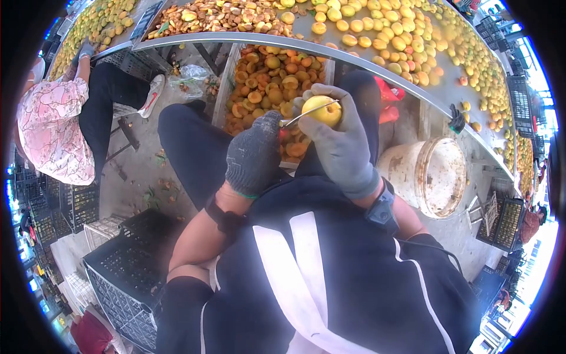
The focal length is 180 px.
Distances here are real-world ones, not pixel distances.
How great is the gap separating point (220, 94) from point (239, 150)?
1.161ft

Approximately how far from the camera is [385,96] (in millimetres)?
648

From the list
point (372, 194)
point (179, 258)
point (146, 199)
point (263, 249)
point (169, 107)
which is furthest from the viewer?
point (146, 199)

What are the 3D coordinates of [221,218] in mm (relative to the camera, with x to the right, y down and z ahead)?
(-98, 63, 257)

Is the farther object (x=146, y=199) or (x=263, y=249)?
(x=146, y=199)

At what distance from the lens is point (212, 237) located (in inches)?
10.02

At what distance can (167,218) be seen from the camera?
28.61 inches

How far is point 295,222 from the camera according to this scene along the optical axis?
0.23 metres

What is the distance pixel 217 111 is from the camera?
502 mm

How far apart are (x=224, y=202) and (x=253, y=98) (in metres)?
0.38

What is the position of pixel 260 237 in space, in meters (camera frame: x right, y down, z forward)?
(-0.030, 0.072, 0.204)

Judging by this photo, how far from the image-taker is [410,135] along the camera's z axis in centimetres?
86.7

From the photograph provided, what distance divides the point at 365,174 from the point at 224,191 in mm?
203

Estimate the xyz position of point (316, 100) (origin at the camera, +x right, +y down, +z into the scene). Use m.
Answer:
(0.037, -0.096, 0.212)

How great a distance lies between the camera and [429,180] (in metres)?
0.73

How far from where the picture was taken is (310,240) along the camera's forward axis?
0.20 metres

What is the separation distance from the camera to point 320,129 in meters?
0.20

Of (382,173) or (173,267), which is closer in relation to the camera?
(173,267)

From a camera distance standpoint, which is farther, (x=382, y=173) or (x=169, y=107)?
(x=382, y=173)

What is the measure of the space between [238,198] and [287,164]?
0.896 feet

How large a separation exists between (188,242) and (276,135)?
0.22 metres

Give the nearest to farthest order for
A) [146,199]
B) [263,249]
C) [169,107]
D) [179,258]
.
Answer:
[263,249], [179,258], [169,107], [146,199]

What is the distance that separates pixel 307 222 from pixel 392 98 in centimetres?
73.5
